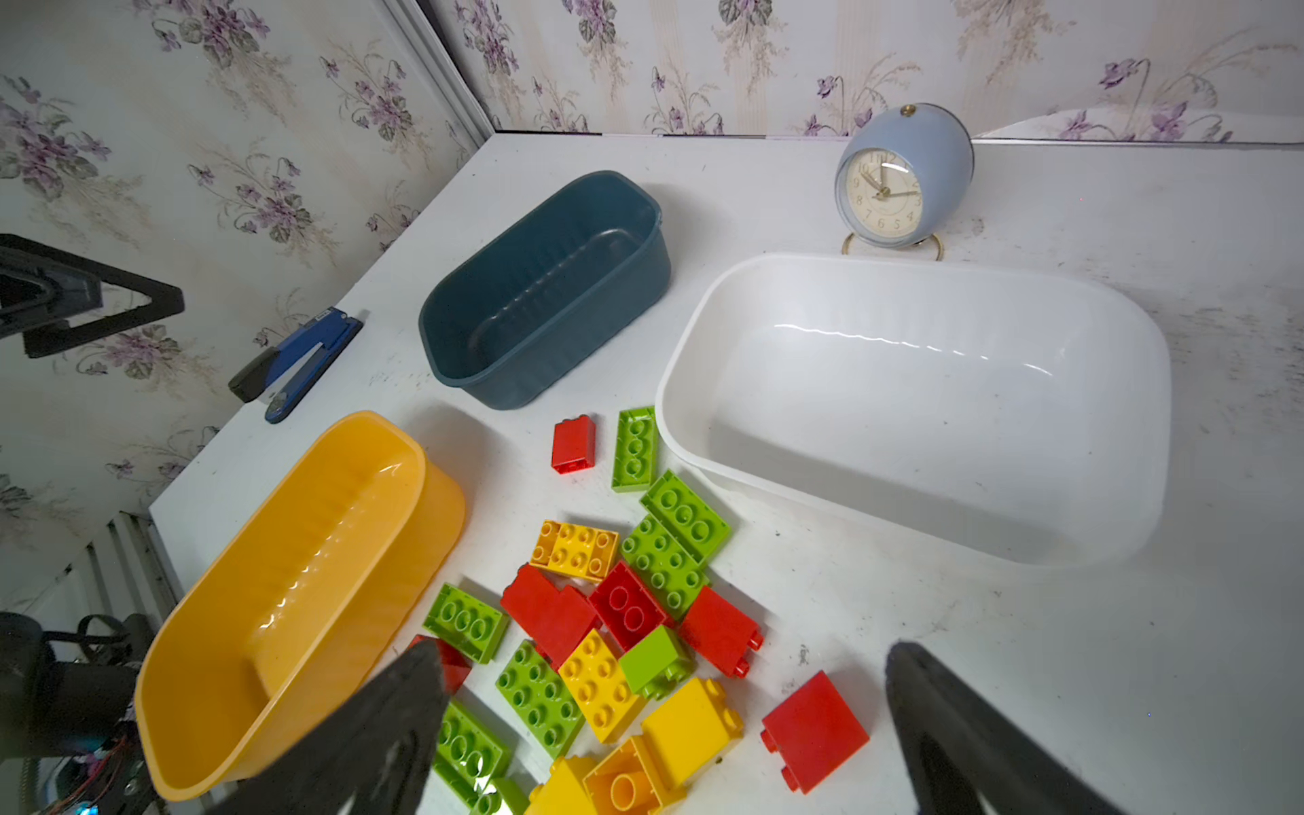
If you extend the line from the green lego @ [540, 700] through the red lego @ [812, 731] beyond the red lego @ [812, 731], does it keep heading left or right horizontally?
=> right
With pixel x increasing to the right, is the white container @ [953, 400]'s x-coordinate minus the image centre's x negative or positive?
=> positive
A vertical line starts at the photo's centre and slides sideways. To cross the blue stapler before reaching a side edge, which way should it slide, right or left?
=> left
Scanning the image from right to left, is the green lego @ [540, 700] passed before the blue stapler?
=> yes
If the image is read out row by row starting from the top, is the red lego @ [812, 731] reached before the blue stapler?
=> no
